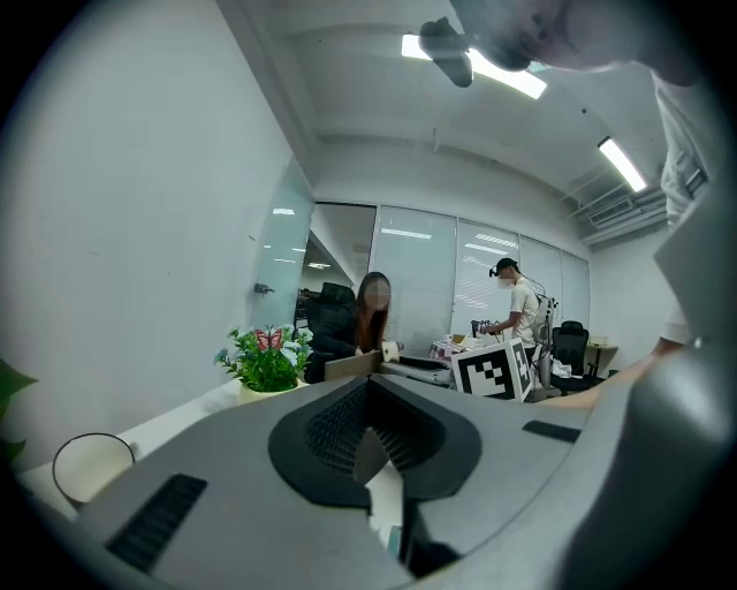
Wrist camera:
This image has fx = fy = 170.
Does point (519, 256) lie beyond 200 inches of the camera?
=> No.
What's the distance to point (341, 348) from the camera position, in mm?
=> About 895 millimeters.
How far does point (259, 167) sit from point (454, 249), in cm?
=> About 230.7 centimeters.
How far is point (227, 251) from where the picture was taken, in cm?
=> About 101.3 centimeters.
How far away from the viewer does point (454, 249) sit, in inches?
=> About 83.7 inches.
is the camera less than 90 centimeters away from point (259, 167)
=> No.
